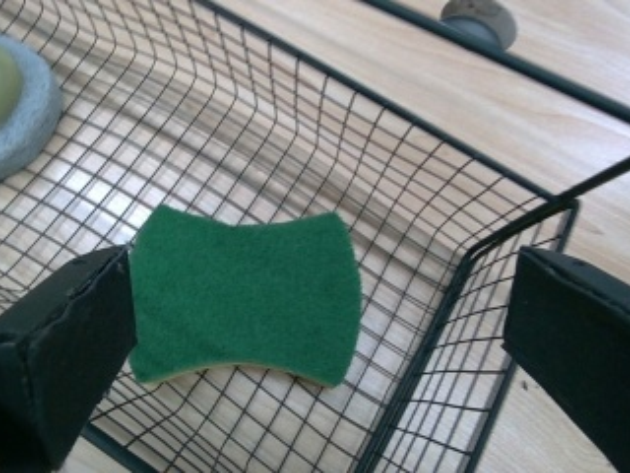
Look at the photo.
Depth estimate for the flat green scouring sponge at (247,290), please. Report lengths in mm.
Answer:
That's 178 mm.
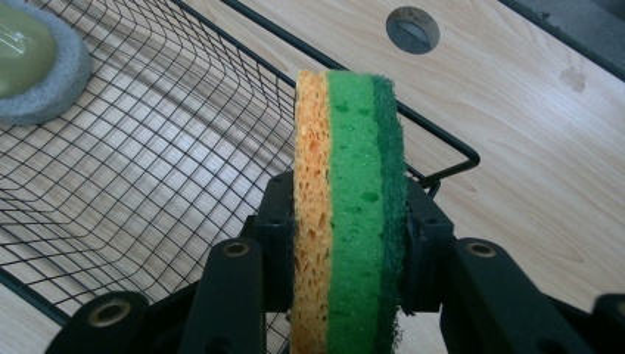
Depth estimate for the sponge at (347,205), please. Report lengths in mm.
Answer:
That's 75 mm.
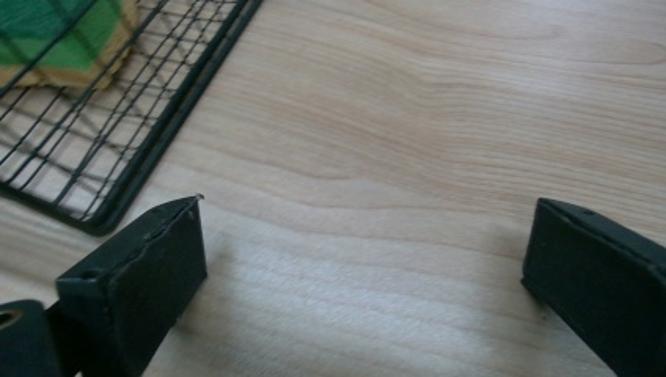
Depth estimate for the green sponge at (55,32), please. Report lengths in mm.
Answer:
That's 108 mm.
